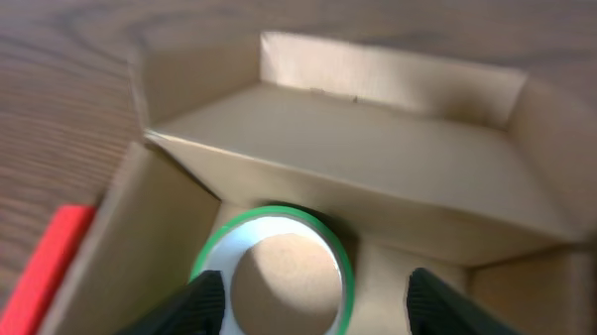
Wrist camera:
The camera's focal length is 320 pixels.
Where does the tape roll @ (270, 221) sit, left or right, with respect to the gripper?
left
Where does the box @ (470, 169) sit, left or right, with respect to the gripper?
right
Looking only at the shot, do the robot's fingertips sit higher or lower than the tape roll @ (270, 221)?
lower
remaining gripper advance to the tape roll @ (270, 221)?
0.100m
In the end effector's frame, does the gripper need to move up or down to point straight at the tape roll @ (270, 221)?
down
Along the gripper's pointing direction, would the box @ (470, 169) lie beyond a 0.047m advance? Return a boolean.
true
